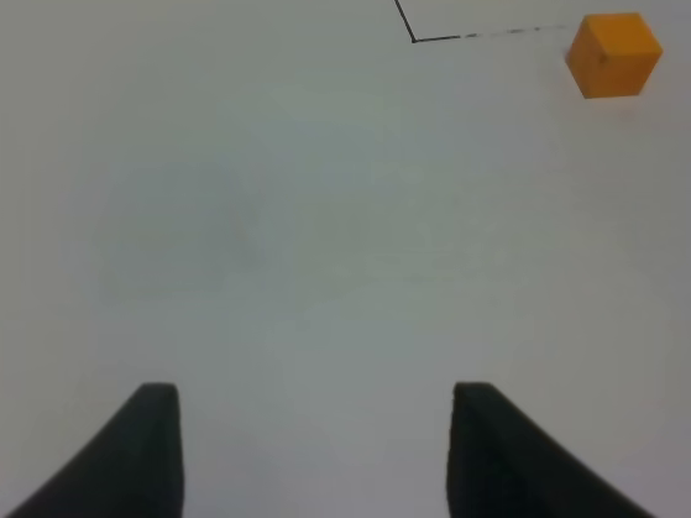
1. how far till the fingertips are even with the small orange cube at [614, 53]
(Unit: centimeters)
39.5 cm.
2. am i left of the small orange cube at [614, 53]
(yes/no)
Yes.
